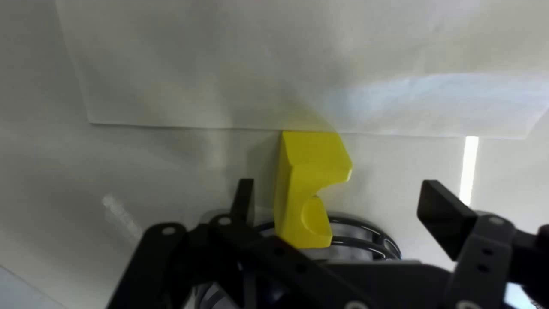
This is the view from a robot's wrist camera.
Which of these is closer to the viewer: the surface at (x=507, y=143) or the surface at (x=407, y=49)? the surface at (x=407, y=49)
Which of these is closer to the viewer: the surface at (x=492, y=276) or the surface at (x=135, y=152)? the surface at (x=492, y=276)
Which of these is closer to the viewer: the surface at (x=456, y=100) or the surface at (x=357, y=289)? the surface at (x=357, y=289)
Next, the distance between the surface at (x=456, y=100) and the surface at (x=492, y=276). 4.2 in
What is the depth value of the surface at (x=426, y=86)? 6.1 in
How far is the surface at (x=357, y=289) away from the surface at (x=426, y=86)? 4.6 in
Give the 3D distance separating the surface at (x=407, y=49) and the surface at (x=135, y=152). 5.5 in
